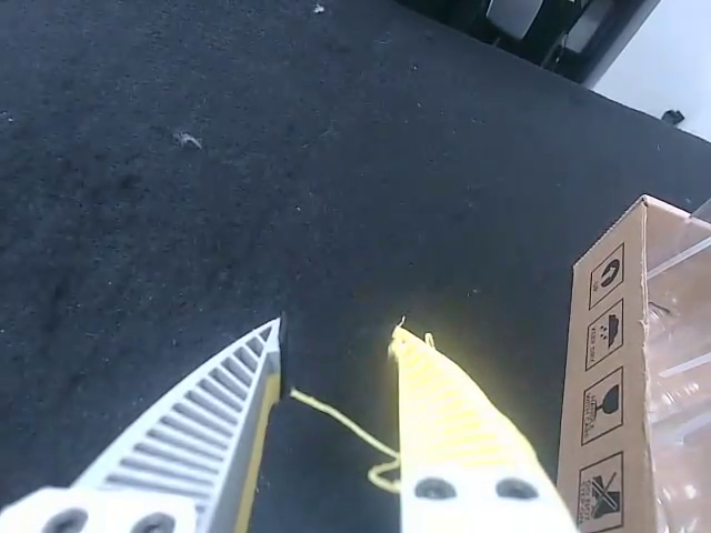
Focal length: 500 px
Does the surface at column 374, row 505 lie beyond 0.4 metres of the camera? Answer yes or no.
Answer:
No.
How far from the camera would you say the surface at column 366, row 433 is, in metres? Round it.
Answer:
It's about 0.18 metres away.
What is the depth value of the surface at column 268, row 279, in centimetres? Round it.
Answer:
21 centimetres from the camera.
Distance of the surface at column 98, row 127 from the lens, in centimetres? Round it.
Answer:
Its depth is about 24 centimetres.
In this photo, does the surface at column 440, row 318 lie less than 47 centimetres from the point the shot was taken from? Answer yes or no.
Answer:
Yes.
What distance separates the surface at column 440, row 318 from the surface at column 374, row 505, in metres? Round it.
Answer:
Around 0.08 metres, point to point.
